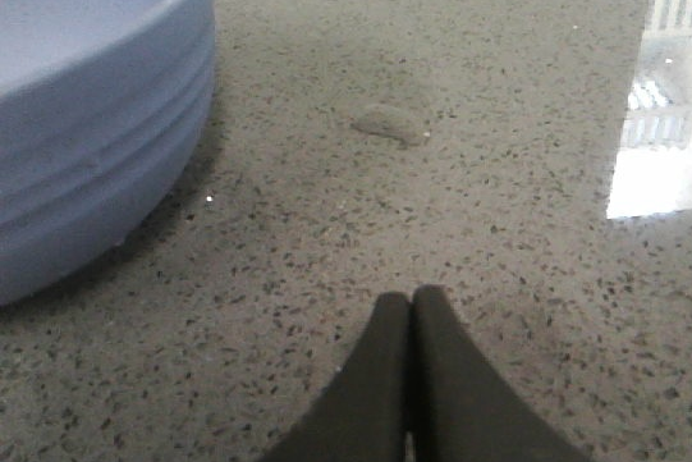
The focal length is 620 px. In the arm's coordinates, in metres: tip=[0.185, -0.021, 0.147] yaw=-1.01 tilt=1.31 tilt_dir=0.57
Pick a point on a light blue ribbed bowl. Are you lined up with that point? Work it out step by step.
Light blue ribbed bowl: pixel (90, 76)
Going straight down, the gripper lands at: (427, 425)
Offset right in the picture ~ -0.058 m
Offset up in the picture ~ 0.032 m
Picture right, in the arm's axes = (cos(yaw), sin(yaw)) = (cos(-1.01), sin(-1.01)) = (0.532, -0.847)
Picture up, in the arm's axes = (-sin(yaw), cos(yaw)) = (0.847, 0.532)
Move = offset right * picture right + offset up * picture up = -0.058 * (0.532, -0.847) + 0.032 * (0.847, 0.532) = (-0.004, 0.066) m
Goal = tip + move = (0.185, -0.021) + (-0.004, 0.066) = (0.181, 0.045) m
Length of the move = sqrt((-0.004)**2 + 0.066**2) = 0.066 m
Lined up (within 0.02 m)? 0.066 >= 0.02, so no
